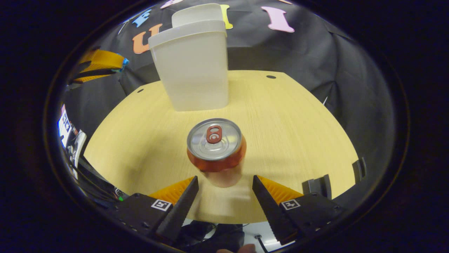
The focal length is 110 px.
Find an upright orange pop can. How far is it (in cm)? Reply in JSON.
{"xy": [216, 151], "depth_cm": 10.2}
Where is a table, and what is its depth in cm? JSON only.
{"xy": [297, 133], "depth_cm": 23.1}
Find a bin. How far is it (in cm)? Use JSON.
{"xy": [191, 63], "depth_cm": 21.1}
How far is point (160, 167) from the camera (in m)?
0.20
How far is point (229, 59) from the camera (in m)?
0.55
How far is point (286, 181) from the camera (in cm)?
15.9
